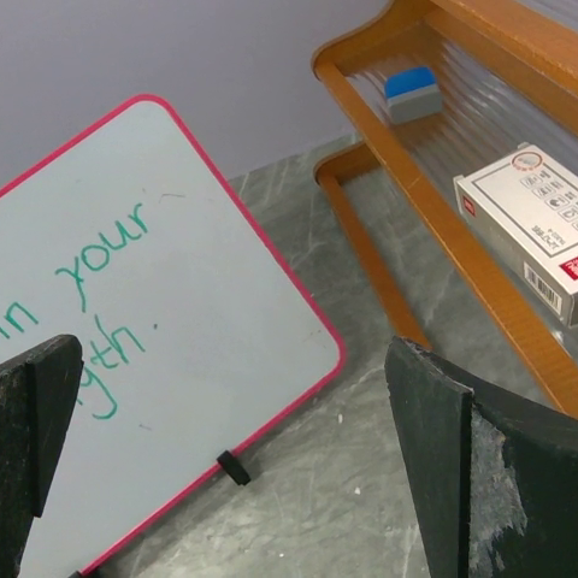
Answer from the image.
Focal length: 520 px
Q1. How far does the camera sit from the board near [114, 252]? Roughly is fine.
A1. 437 millimeters.

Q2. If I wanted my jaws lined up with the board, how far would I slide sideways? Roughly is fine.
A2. Left 111 millimeters.

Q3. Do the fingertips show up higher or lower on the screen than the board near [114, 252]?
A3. Lower.

